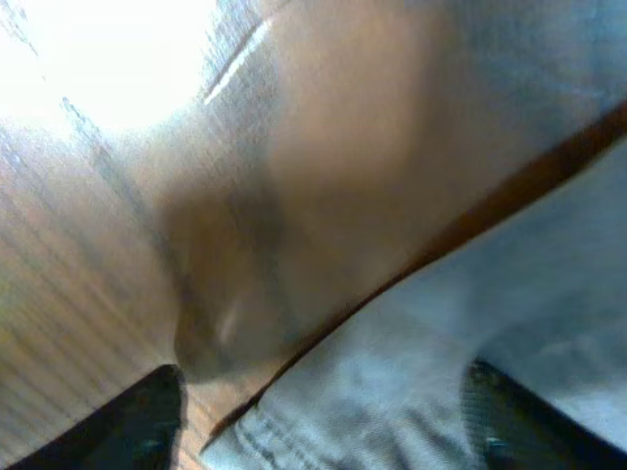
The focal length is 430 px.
Tell me the distance from the viewpoint to the surface at (x=21, y=103). Answer in cm.
It's about 6.9 cm away.

How far into the scene is the surface at (x=199, y=129), counting from the camera in cm?
It's about 7.2 cm away.

Guess how far the surface at (x=141, y=167) is from the lens. Answer in cm.
Somewhere near 7.5 cm.

camera to the surface at (x=600, y=22) distance pls
Answer in cm.
It's about 6.4 cm away.

Work out which of the surface at (x=455, y=368) and the surface at (x=295, y=129) is closer to the camera.
The surface at (x=295, y=129) is nearer the lens.

Please report the distance between the lens and the surface at (x=579, y=418). Answer in cm.
11.2 cm, roughly.

How far would I have to move to get from the surface at (x=295, y=129) to the surface at (x=579, y=418) in a straight line in cm?
About 10.9 cm apart.

